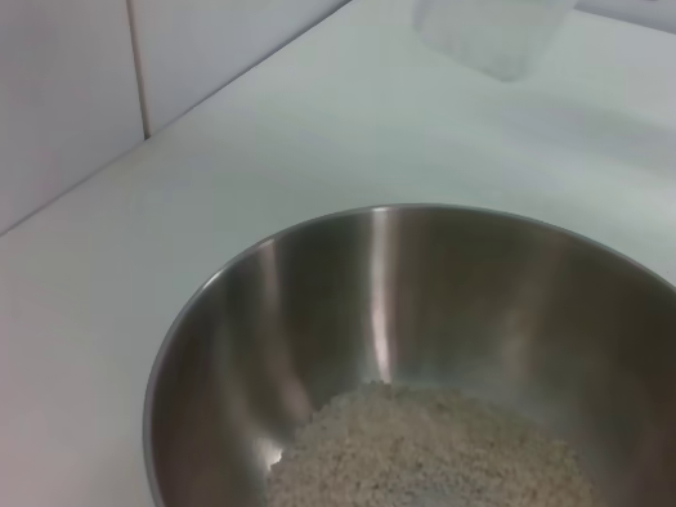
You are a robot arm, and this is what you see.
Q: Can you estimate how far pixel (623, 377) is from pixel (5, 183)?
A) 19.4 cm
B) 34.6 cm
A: B)
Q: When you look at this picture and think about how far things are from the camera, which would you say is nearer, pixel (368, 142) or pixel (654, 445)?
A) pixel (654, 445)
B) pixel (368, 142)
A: A)
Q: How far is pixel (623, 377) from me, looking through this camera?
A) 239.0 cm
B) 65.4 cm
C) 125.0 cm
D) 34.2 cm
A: D)
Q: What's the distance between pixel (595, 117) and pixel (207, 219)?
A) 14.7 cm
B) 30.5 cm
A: B)
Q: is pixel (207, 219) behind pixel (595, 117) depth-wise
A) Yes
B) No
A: B)
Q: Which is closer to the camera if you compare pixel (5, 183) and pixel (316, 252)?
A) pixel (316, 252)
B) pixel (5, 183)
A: A)
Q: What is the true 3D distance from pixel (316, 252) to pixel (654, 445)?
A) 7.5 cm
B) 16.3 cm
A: B)
